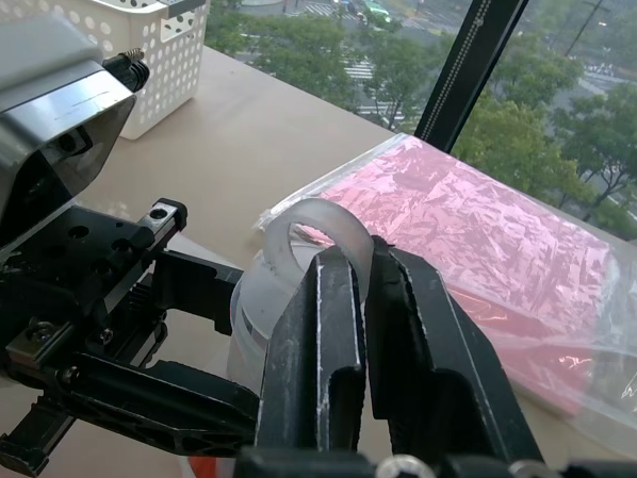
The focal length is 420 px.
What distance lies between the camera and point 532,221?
471 mm

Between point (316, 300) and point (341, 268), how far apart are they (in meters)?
0.011

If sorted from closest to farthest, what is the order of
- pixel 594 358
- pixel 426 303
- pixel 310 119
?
1. pixel 426 303
2. pixel 594 358
3. pixel 310 119

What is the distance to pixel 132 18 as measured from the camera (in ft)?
1.120

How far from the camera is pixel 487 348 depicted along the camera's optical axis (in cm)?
6.6

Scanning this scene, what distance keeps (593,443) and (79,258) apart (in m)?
0.346

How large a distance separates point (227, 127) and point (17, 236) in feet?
1.319

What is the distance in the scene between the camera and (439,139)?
0.742m

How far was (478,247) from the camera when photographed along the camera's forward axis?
0.413 meters

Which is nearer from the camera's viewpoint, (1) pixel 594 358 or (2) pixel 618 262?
(1) pixel 594 358

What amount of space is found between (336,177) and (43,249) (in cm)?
35.6

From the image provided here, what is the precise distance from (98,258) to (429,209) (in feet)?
1.226

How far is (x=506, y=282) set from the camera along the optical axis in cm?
38.0

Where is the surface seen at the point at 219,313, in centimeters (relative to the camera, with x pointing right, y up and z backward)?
(-4.2, -3.1, -17.4)

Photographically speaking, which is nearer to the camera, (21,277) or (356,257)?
(356,257)

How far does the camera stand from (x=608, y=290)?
0.387m

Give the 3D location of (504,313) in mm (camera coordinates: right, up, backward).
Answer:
(154, -62, -352)

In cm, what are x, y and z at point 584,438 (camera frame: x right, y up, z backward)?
(18.8, -14.1, -29.8)

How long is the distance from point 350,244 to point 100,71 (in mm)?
79

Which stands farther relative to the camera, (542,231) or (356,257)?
(542,231)

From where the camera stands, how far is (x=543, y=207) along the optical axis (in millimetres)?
500

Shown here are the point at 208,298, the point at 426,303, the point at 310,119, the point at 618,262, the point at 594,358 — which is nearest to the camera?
the point at 426,303

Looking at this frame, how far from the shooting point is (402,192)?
1.538 feet
